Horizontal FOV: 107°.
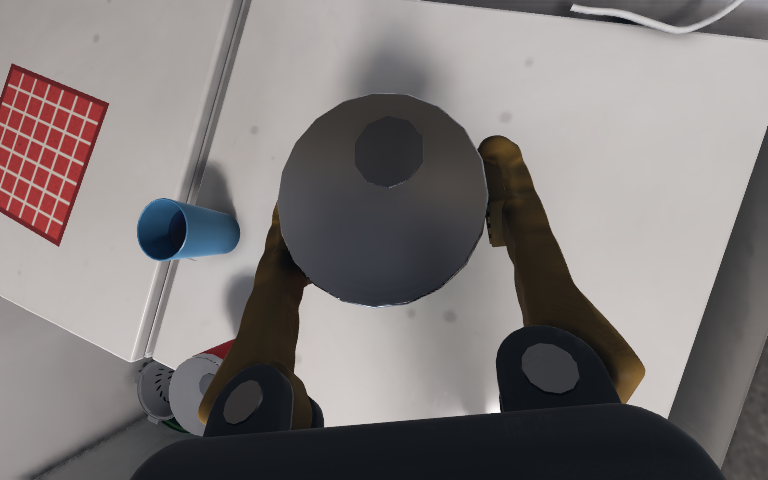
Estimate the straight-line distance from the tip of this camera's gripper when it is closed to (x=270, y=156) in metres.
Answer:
0.302

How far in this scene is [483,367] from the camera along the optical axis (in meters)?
0.313

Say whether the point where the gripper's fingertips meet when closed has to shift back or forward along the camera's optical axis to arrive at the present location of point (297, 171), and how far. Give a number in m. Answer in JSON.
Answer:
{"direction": "back", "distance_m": 0.032}

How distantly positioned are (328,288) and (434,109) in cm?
6.9

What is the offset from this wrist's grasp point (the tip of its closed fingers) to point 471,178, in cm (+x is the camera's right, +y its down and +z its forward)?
(2.3, 0.3, -4.5)

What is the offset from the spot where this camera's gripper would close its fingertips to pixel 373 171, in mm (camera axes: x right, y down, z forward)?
(-7, -1, -39)

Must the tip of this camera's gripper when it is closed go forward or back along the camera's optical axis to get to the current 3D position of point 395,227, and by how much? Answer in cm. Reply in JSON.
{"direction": "back", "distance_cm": 4.0}

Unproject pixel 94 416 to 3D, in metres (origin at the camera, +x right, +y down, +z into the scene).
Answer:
(-1.044, 0.636, 1.033)

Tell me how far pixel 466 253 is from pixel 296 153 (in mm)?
68

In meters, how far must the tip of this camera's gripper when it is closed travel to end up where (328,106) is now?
0.282

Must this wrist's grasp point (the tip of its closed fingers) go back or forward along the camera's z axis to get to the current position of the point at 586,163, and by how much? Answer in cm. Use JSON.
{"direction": "forward", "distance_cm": 16.4}

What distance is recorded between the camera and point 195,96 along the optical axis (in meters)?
0.407

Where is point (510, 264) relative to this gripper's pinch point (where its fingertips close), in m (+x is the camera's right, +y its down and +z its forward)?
(0.133, 0.048, 0.177)

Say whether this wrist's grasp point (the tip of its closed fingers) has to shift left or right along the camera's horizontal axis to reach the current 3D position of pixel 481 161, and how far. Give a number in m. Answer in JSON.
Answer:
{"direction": "right", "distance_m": 0.026}

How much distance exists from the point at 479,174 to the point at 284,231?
2.70 inches

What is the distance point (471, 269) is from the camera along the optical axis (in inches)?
12.57

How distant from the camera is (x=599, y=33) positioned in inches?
11.78

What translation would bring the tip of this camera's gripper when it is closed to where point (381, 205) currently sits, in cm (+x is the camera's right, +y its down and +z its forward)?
(-0.5, 1.0, -3.9)

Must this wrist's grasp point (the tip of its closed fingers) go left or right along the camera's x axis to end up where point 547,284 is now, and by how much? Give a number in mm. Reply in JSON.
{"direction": "right", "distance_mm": 34}

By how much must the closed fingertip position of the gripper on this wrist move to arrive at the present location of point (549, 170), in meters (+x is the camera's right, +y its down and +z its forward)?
(0.173, -0.052, 0.171)
